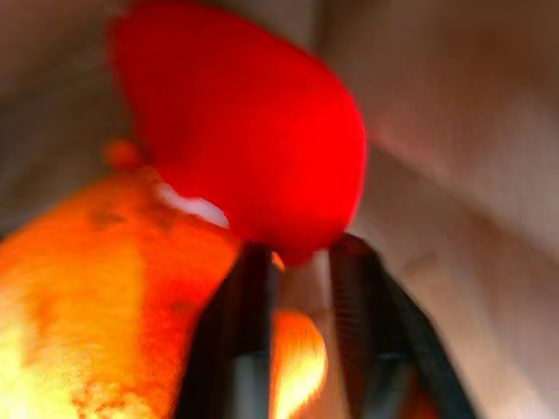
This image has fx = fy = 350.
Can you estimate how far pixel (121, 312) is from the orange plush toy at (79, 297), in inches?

I get 0.5in.

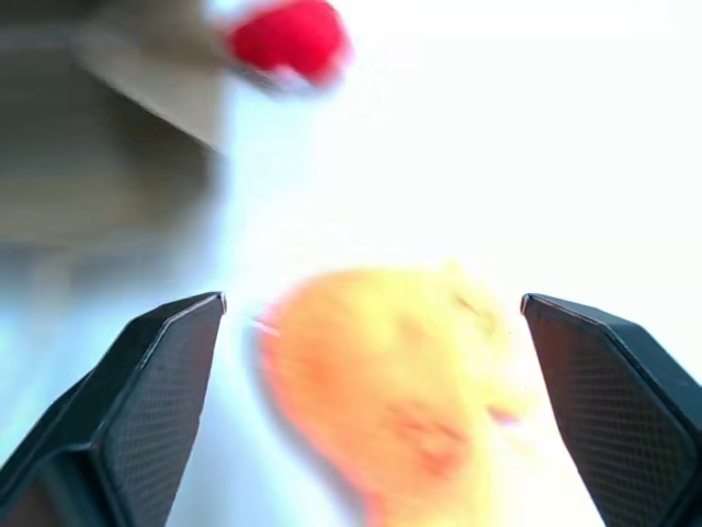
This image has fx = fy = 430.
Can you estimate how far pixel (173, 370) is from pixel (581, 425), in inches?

I get 2.9in.

